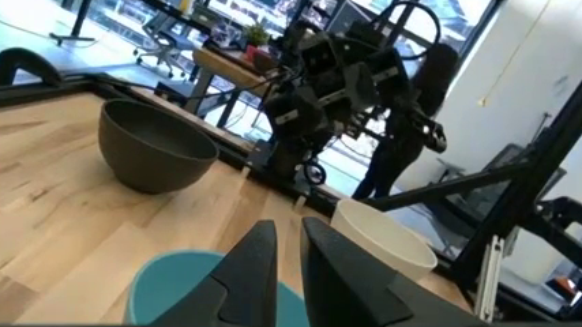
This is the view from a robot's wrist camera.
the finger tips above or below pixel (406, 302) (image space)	above
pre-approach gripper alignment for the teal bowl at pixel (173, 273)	left 59 mm, then down 118 mm
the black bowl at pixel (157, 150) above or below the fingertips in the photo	above
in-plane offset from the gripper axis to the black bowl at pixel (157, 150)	left 107 mm, then down 96 mm
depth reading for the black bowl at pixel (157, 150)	476 mm
